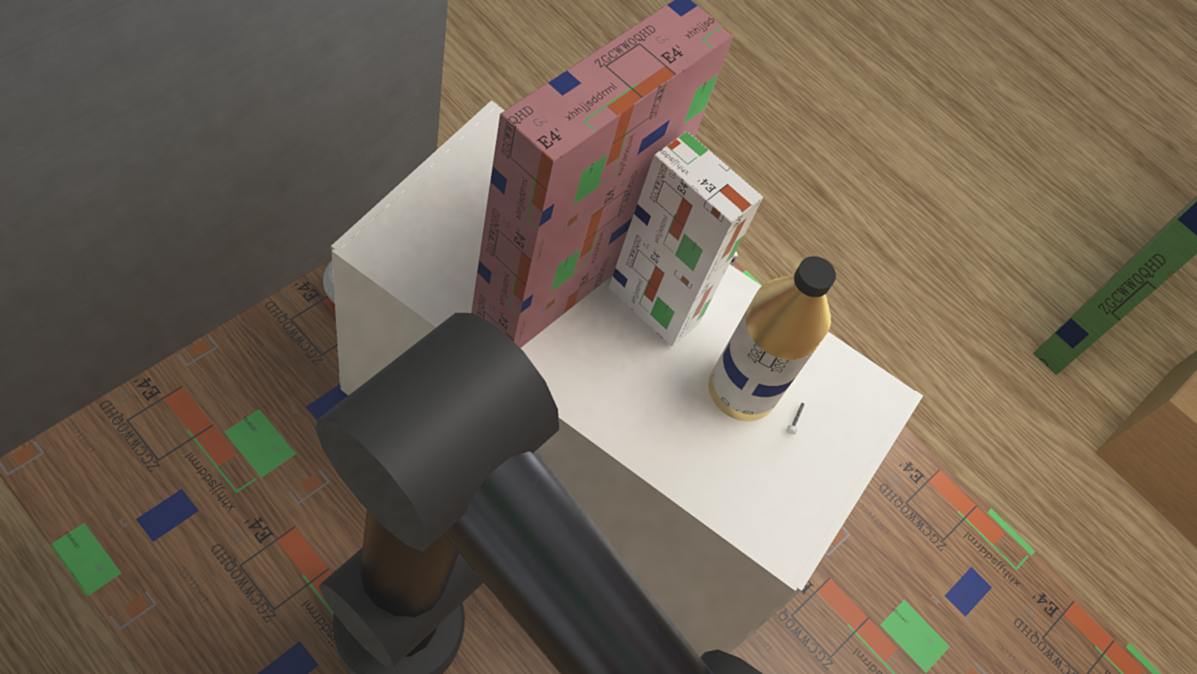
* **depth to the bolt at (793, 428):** 101.8 centimeters
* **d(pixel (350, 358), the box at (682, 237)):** 44.5 centimeters
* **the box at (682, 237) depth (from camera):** 93.1 centimeters
